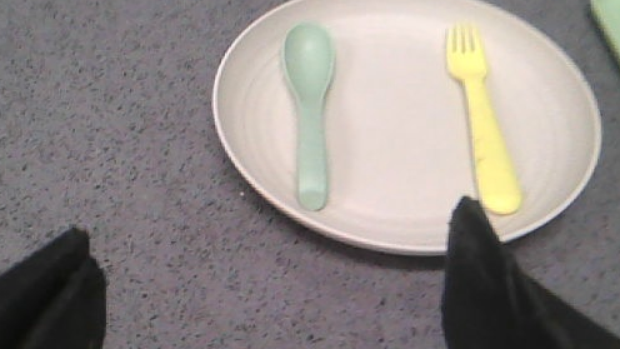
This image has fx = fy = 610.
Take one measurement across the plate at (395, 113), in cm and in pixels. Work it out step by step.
Actual size ≈ 22.1 cm
Edge pixels: (214, 90), (598, 149)
Apparent size = √((598 - 214)² + (149 - 90)²) = 389 px
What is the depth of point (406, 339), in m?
0.29
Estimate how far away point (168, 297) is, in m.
0.31
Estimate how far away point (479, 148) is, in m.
0.36
